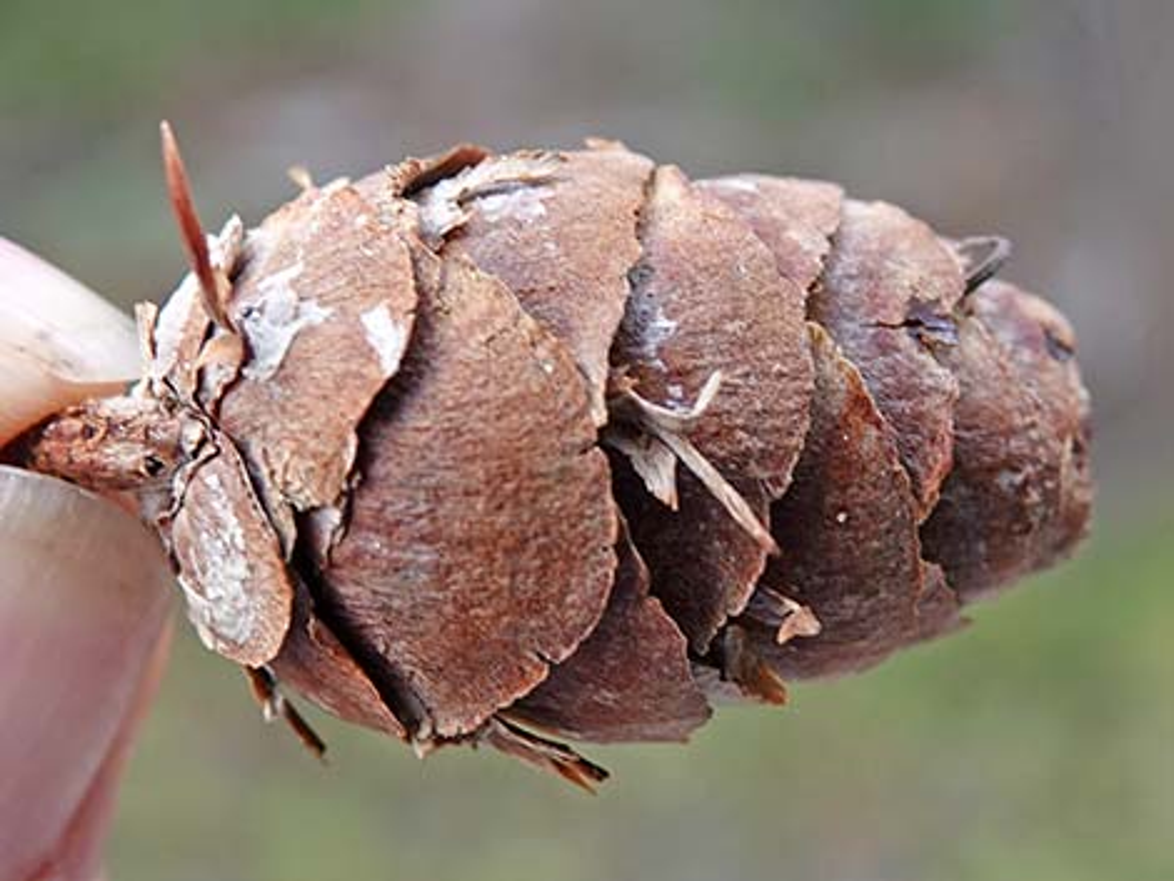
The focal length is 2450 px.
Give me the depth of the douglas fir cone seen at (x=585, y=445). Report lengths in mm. 120 millimeters
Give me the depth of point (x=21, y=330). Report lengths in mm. 145 millimeters
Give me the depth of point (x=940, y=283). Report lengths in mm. 132 millimeters
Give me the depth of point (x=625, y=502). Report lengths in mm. 123 millimeters
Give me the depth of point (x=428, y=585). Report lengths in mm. 123 millimeters
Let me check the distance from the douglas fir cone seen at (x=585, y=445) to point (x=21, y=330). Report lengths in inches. 1.7 inches
